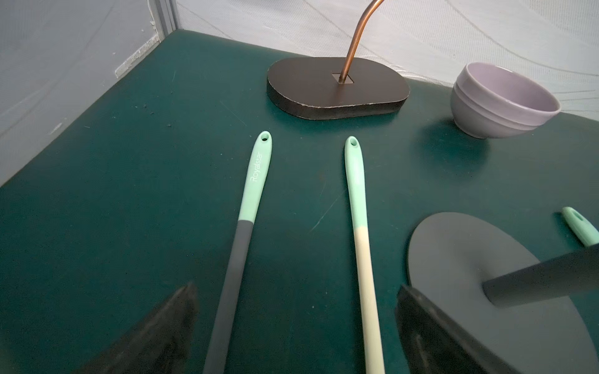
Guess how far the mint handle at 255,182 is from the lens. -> 18.8 cm.
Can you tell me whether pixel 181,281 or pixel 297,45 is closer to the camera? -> Pixel 181,281.
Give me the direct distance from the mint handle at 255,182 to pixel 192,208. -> 5.5 cm.
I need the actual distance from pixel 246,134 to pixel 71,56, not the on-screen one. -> 22.5 cm.
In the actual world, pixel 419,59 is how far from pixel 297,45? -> 21.9 cm.
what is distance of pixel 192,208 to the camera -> 17.3 cm.
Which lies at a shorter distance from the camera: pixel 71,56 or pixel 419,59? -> Pixel 71,56.
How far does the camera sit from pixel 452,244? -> 18.6 cm.
